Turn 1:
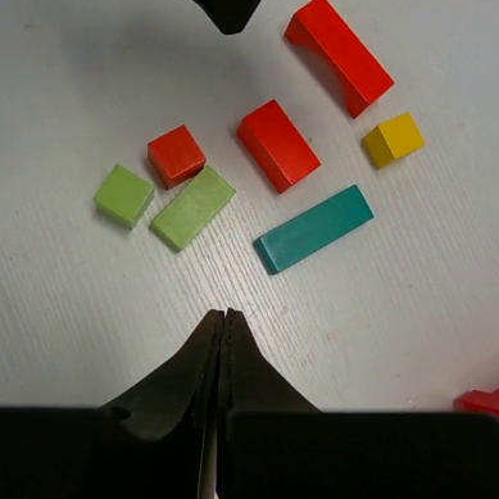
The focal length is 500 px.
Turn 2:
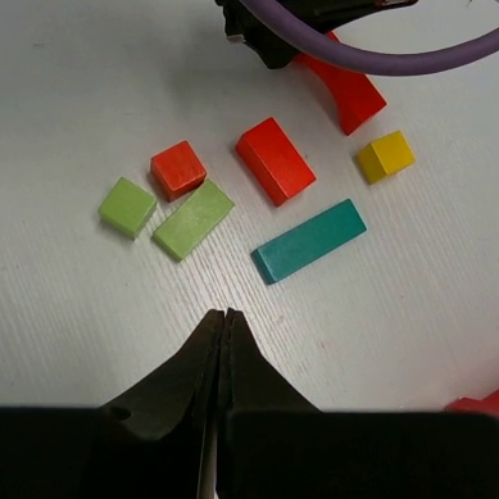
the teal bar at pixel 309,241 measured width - 2.4 centimetres
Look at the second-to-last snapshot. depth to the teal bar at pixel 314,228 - 31.5 centimetres
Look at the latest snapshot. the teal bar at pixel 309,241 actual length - 7.8 centimetres
